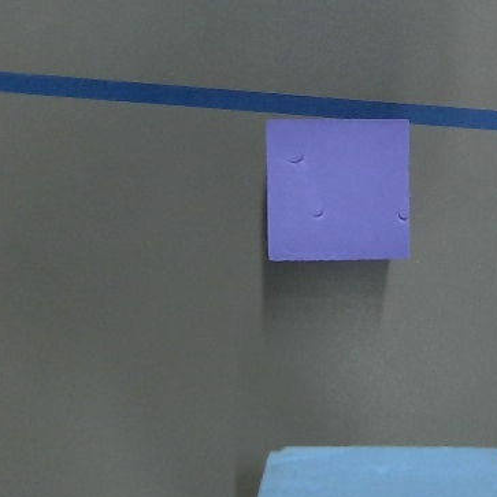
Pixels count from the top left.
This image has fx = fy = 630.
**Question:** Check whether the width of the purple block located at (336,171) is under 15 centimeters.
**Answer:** yes

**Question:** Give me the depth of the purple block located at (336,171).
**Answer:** roughly 0.278 meters

